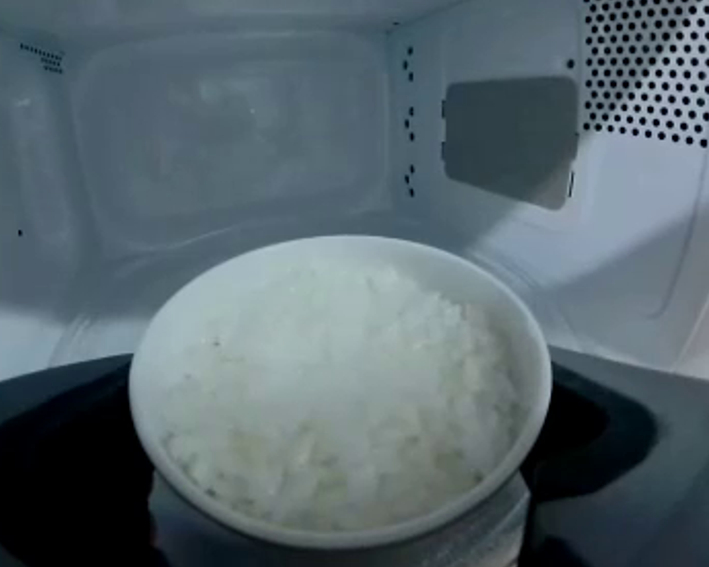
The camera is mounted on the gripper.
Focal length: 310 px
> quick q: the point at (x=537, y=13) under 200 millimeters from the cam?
Yep.
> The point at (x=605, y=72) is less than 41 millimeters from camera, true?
Nope.
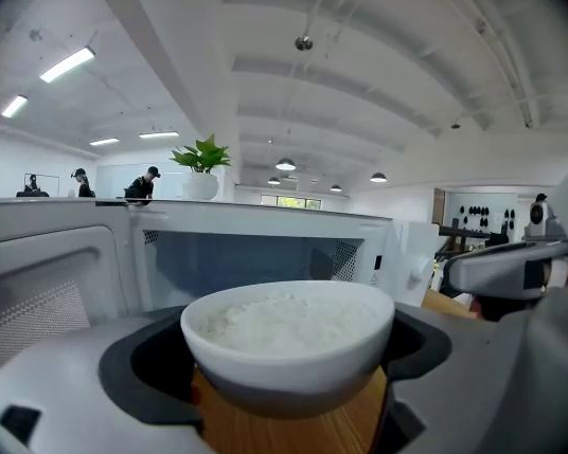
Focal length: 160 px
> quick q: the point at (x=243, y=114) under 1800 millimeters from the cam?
Nope.
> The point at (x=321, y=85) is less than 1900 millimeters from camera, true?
Nope.
